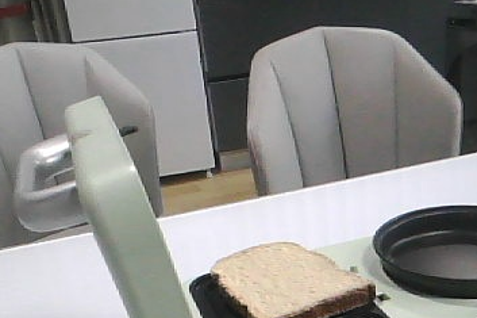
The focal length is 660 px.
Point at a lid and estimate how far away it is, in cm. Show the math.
Location: (112, 195)
Edge pixels: (111, 272), (167, 250)
Size in the image = √((167 − 111)² + (272 − 250)²) = 60 px
Physical size ≈ 3.0 cm
Distance = focal length × physical size ÷ size in the image = 660 × 3.0 ÷ 60 = 33.0 cm
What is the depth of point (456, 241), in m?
0.660
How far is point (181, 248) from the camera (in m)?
0.833
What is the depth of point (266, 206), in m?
0.942
